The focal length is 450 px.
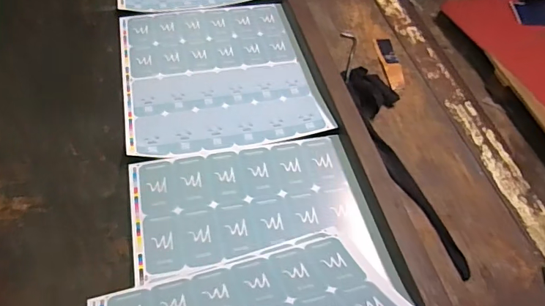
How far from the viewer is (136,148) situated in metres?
0.73

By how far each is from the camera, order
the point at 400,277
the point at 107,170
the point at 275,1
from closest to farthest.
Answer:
the point at 400,277
the point at 107,170
the point at 275,1

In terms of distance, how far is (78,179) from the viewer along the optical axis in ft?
2.28

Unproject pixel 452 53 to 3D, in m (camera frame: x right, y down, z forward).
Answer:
(0.863, -0.479, 2.187)

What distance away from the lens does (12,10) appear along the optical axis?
888 mm

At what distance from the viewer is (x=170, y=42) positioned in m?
0.90

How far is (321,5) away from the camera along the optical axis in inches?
39.78

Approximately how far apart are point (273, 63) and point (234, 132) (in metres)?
0.20

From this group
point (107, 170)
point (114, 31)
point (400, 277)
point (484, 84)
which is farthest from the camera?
point (484, 84)

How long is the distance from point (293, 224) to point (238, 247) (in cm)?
9.1

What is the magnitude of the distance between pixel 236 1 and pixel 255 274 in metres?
0.65

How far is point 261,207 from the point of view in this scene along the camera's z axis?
0.70 meters

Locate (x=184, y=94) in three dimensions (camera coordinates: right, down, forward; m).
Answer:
(-0.165, -0.109, 0.822)

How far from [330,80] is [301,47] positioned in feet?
0.40

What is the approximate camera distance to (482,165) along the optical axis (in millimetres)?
789

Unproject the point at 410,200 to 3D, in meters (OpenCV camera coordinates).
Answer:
(0.216, 0.075, 0.719)

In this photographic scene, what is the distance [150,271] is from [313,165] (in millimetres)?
306

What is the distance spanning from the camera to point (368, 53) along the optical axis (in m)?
0.94

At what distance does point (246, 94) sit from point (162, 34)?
241 millimetres

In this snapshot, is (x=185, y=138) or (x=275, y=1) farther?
(x=275, y=1)

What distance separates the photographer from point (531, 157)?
1.84 metres

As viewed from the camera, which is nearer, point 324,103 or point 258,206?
point 258,206

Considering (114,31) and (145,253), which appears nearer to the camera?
(145,253)
